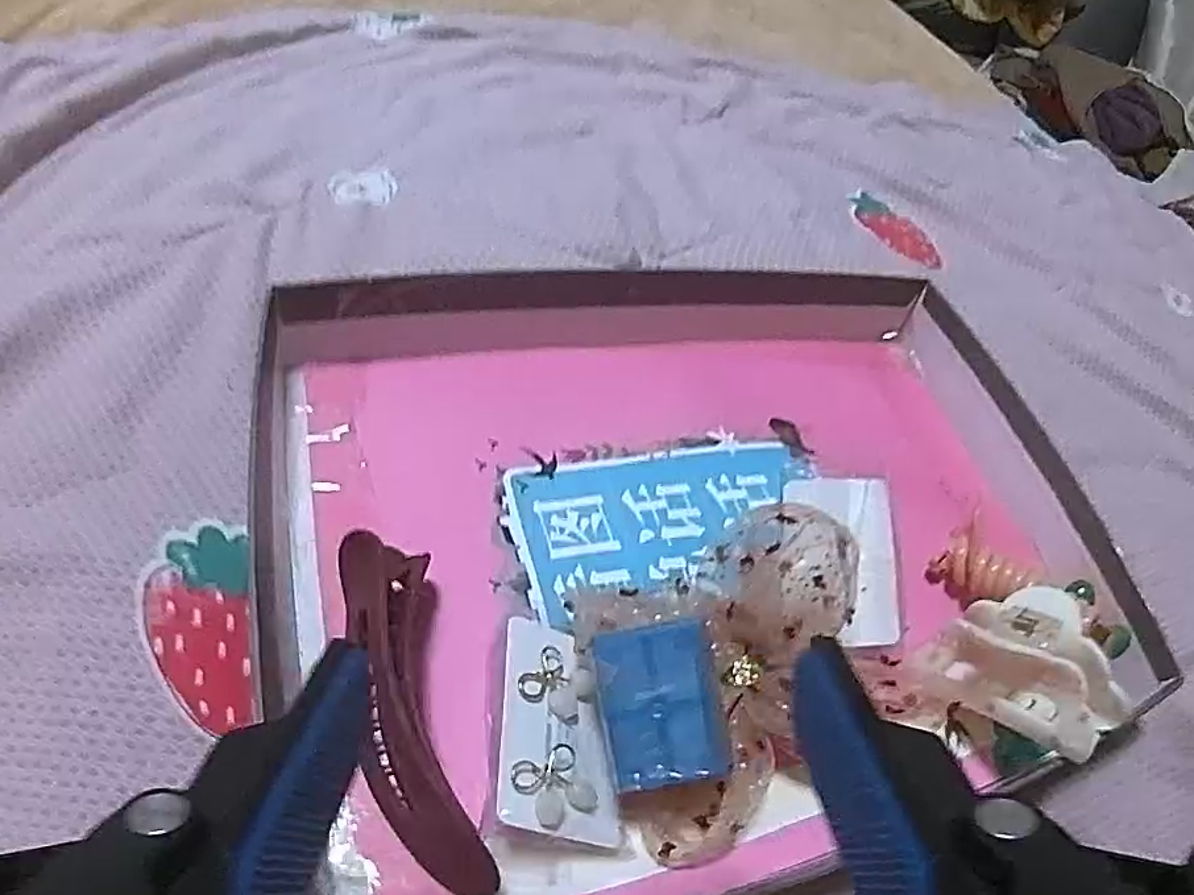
the small blue box measured width - 2.9 centimeters
sensor-to-small blue box distance - 19.8 centimeters
